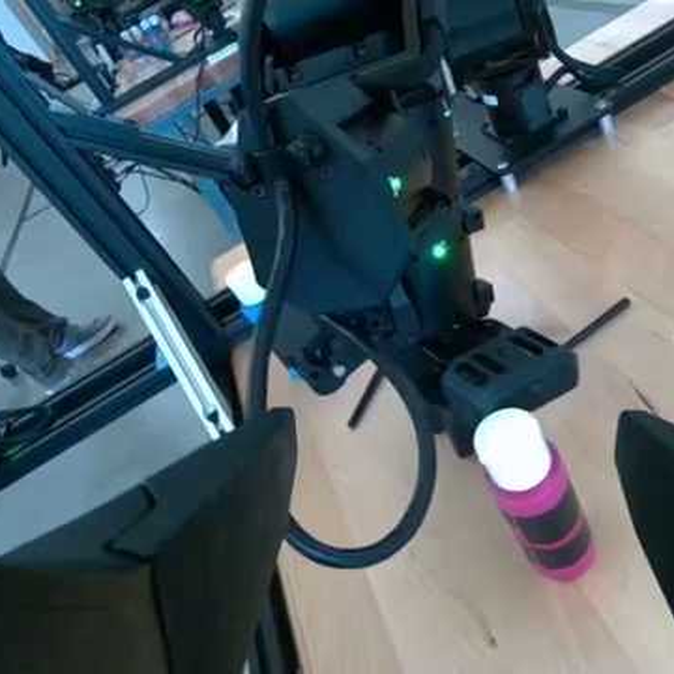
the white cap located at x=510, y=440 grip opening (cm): 2.6
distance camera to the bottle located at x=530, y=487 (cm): 24.6
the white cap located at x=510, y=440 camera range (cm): 23.8
